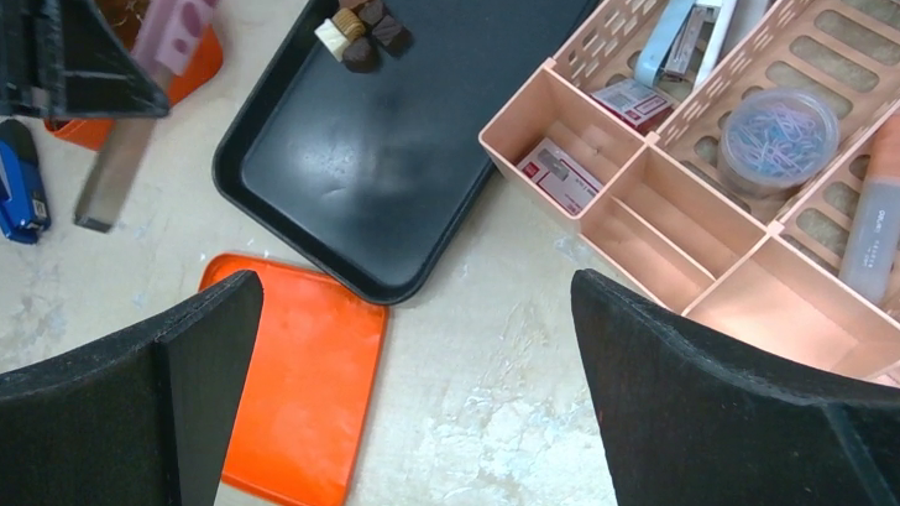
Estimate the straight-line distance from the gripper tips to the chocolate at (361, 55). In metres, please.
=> 0.369 metres.
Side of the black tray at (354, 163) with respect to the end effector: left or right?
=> Left.
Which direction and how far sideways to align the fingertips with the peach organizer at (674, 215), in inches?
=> Right: 7.0 inches.
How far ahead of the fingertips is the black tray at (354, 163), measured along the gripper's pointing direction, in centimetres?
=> 25.8 centimetres.
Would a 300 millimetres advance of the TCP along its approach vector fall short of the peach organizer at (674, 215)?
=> No.
